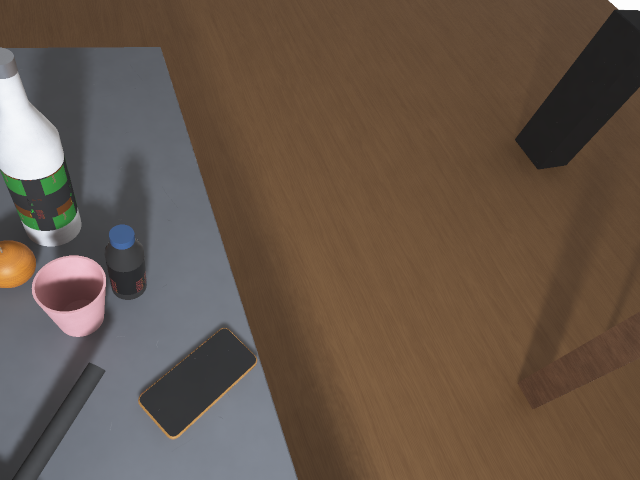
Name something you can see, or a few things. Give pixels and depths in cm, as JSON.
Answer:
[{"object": "phone", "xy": [197, 383], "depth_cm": 64.7}]

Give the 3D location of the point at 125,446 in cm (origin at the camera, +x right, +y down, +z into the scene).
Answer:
(-24.0, 25.5, 59.1)

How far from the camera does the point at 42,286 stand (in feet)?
1.97

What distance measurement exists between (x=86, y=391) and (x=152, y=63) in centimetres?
71.2

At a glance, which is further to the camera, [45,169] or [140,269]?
[140,269]

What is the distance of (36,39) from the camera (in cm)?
226.3

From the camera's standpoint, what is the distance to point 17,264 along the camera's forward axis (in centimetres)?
63.5

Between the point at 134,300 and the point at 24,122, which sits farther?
the point at 134,300

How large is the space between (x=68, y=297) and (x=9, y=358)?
0.10m

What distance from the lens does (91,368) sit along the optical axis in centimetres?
56.2

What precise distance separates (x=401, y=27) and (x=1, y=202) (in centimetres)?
295.4

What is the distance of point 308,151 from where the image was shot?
2277 millimetres

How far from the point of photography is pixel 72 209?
69.4cm

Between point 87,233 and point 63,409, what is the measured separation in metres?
0.29

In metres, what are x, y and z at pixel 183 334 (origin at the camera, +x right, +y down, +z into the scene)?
(-0.196, 0.136, 0.689)

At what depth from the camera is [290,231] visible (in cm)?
198.1

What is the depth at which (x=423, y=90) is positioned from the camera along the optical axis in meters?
2.80

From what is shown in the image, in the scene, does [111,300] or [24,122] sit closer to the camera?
[24,122]
